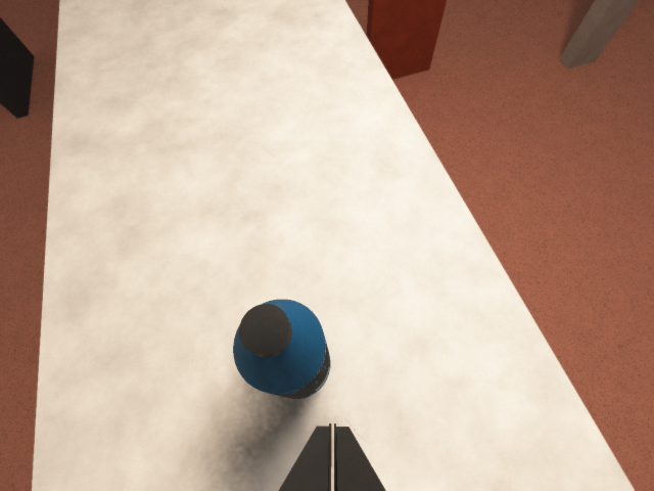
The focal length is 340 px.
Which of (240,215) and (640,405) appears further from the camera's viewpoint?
(640,405)

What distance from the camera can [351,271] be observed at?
1.293ft

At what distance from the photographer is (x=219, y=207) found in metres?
0.44

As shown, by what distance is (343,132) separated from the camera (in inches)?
19.13

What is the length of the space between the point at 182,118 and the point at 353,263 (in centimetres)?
34.4

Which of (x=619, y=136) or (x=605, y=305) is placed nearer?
(x=605, y=305)

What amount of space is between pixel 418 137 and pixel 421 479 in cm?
39.8

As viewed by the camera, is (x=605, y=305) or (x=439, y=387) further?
(x=605, y=305)

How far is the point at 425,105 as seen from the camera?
5.359 ft

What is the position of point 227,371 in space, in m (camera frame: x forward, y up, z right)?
(0.352, -0.130, -0.102)

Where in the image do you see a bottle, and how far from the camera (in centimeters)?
(272,339), 20.0 centimeters

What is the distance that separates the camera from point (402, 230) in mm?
414

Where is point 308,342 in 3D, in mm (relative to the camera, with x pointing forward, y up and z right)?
(232, -65, -13)

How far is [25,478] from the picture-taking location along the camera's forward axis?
1.04 meters

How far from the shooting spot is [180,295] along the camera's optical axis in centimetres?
39.1

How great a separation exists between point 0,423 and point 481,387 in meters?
1.50

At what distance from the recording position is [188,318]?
0.38 m

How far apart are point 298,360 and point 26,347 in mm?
1471
